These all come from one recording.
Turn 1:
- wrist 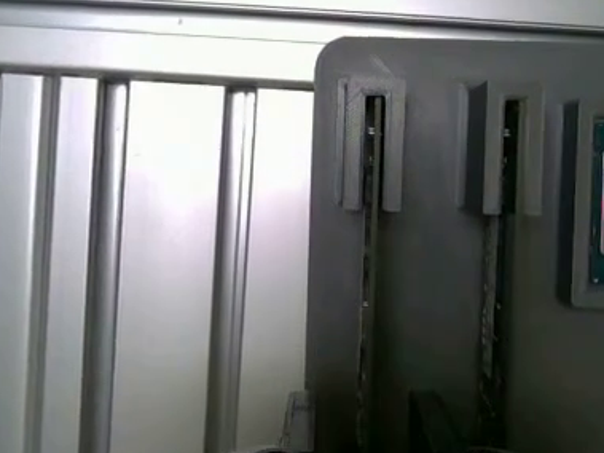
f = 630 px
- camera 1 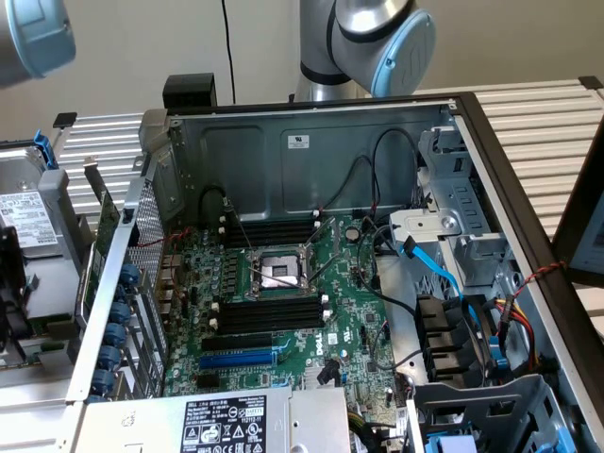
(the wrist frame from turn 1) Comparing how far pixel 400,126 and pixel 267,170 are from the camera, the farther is pixel 267,170.
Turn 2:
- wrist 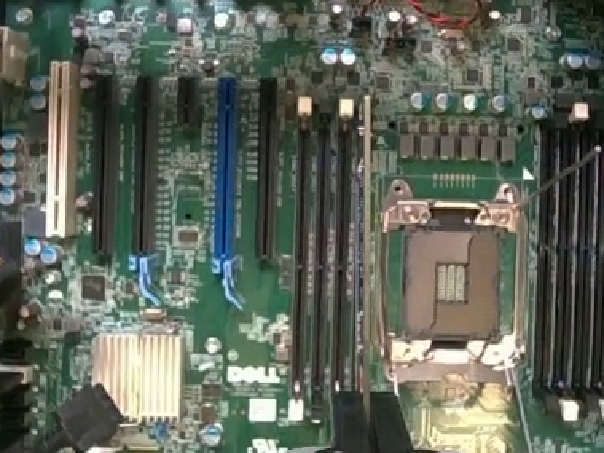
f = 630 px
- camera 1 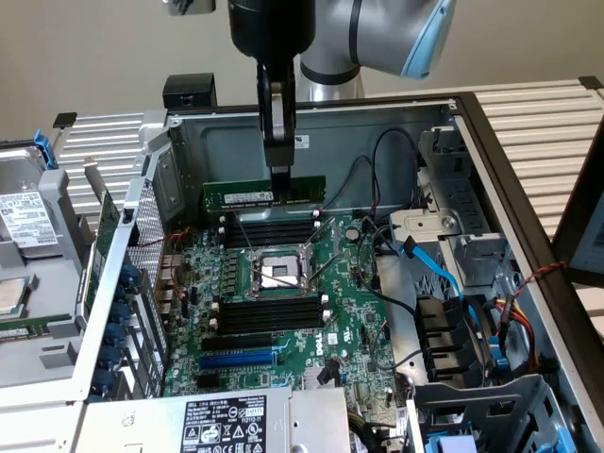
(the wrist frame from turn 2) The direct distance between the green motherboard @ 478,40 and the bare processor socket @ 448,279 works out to 12.4 centimeters.
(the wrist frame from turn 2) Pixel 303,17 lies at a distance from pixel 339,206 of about 9.8 centimeters.
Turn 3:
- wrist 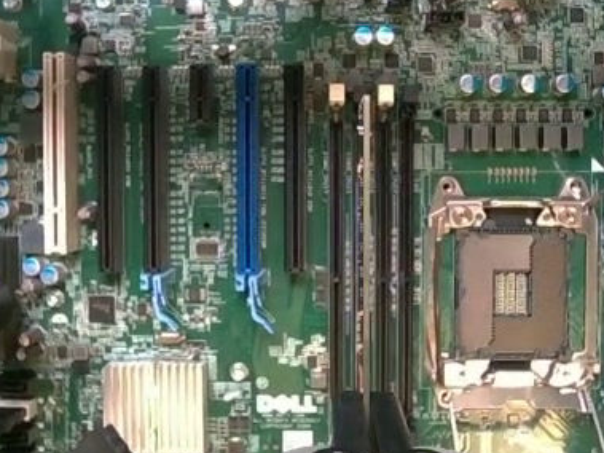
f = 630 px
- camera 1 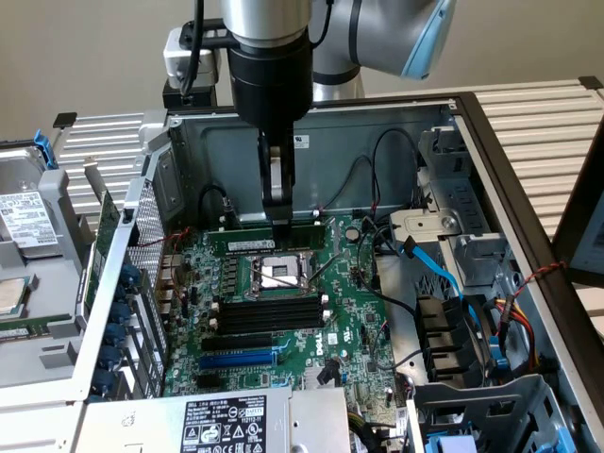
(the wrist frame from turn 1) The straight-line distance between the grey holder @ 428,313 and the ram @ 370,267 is 2.3 centimeters.
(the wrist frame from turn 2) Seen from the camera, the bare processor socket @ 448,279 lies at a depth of 32.3 centimeters.
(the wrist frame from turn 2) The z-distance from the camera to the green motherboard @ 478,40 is 31.4 centimeters.
